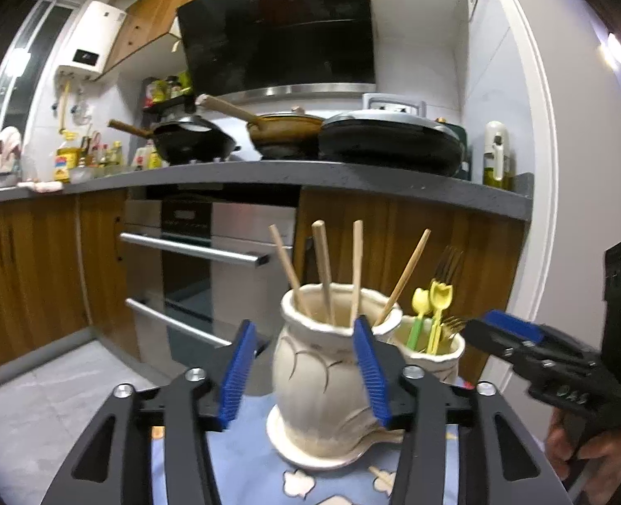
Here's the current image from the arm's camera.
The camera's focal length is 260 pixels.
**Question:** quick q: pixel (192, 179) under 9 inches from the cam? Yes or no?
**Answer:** no

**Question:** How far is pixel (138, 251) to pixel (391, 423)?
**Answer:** 31.3 inches

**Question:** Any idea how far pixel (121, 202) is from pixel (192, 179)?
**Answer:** 14.3 inches

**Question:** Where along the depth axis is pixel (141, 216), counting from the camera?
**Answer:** 24.4 inches

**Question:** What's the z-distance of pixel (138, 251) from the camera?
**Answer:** 25.3 inches

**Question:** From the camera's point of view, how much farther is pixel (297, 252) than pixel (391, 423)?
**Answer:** 16.8 inches

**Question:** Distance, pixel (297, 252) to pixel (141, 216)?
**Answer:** 19.4 inches

